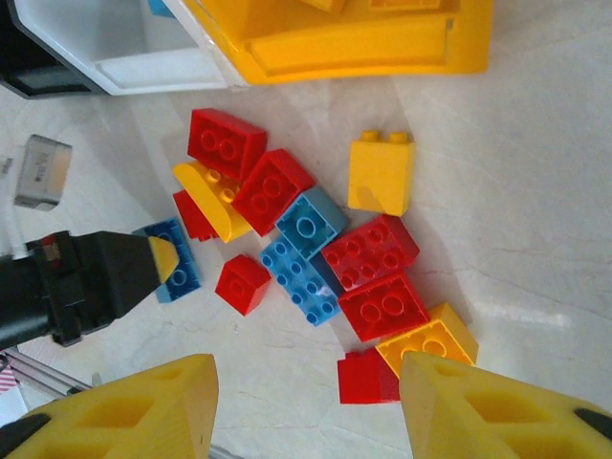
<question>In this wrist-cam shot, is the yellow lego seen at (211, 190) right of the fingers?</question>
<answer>nope</answer>
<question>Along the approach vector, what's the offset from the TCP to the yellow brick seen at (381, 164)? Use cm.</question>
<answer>Close to 12.7 centimeters.</answer>
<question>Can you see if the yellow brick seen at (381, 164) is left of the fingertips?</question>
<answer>nope</answer>
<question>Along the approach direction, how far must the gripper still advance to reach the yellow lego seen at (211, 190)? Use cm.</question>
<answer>That'd be 16.5 centimeters.</answer>
